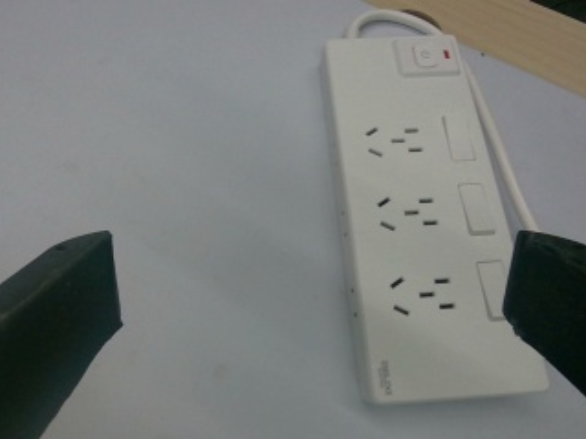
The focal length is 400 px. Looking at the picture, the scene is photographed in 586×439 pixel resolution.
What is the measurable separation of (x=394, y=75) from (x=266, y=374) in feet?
0.620

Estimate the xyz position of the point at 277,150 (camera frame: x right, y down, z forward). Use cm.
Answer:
(-1.0, -4.4, 25.3)

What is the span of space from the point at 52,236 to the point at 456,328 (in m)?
0.225

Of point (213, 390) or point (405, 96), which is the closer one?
point (213, 390)

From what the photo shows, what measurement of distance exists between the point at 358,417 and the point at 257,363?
0.058 metres

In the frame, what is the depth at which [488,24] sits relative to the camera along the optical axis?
32.8 centimetres

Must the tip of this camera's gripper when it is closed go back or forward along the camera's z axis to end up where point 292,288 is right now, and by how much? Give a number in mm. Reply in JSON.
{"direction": "forward", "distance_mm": 111}

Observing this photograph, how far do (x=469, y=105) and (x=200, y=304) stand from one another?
19.5 centimetres

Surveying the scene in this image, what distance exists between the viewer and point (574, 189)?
0.838 ft

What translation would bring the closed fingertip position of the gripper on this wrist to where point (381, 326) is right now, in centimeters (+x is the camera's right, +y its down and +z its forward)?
(4.0, 4.6, 8.3)

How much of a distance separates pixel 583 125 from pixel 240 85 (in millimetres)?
228

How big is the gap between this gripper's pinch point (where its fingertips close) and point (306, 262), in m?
0.118

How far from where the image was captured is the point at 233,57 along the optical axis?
0.275 meters

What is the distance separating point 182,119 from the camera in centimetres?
25.6

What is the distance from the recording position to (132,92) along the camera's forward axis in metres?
0.261

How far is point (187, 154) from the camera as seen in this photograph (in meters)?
0.248

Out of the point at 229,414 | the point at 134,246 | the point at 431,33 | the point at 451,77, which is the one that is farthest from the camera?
the point at 431,33

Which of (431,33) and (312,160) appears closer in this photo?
(312,160)

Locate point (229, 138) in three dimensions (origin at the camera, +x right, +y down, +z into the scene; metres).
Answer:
(-0.041, -0.052, 0.253)

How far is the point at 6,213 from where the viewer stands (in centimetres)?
22.7

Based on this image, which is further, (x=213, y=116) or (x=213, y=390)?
(x=213, y=116)

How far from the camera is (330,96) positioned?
0.243m

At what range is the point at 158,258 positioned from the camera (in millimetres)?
224

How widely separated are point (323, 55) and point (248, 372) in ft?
0.642

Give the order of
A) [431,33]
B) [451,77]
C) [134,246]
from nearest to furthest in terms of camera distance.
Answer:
[134,246] < [451,77] < [431,33]

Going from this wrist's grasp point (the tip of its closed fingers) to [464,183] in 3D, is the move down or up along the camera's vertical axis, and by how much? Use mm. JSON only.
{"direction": "up", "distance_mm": 26}

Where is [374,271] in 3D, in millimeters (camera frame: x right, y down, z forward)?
(41, 26, 205)
